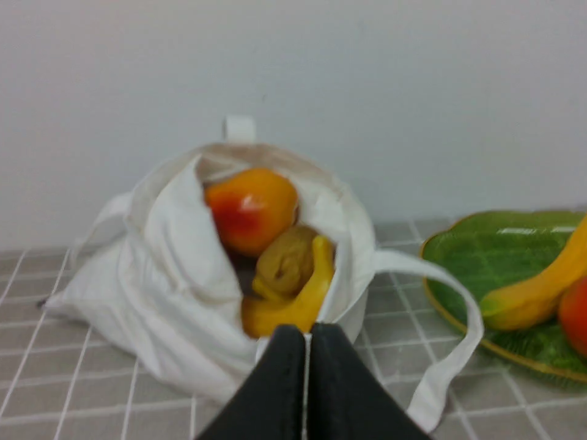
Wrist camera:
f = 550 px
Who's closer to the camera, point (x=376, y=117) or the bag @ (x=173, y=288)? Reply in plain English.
The nearer to the camera, of point (x=376, y=117) and the bag @ (x=173, y=288), is the bag @ (x=173, y=288).

